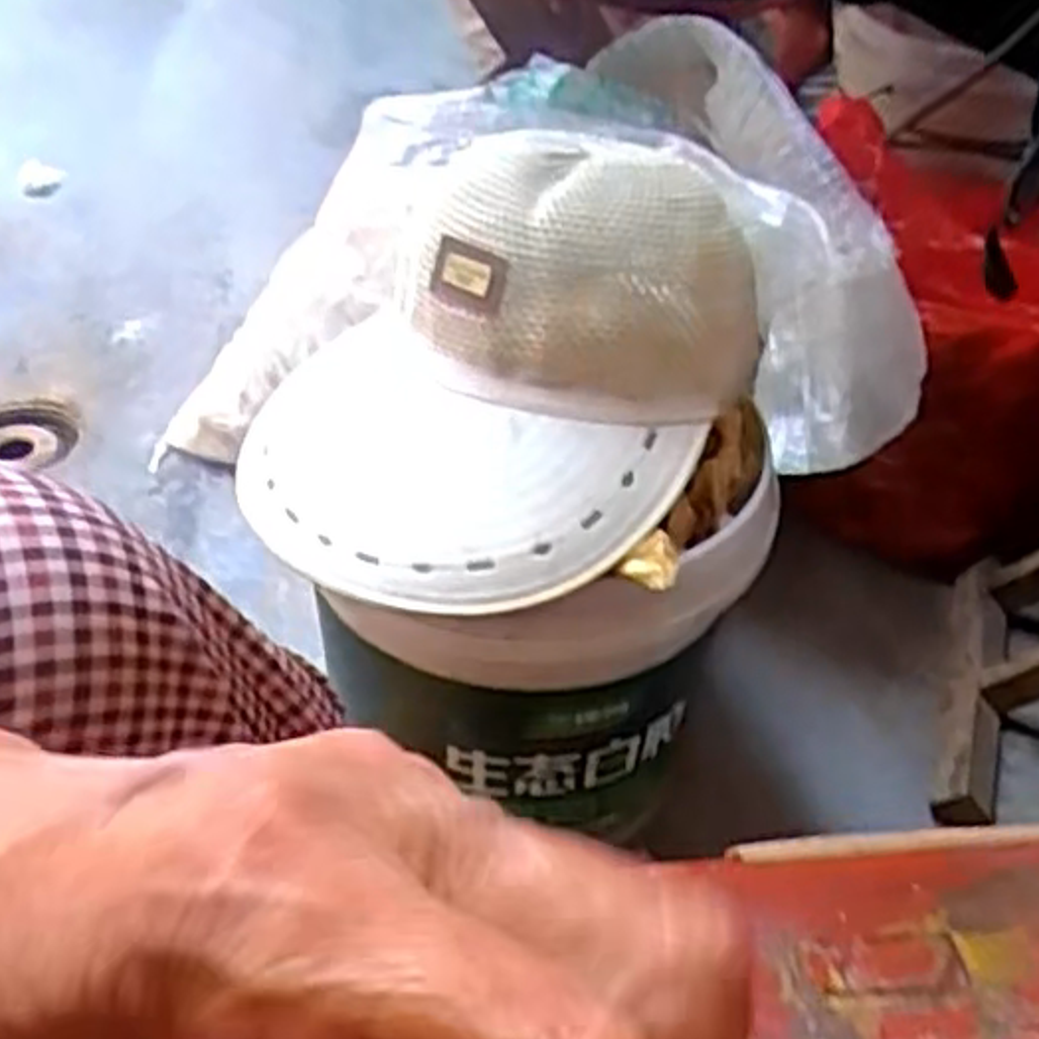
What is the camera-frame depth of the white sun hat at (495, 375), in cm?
59.1
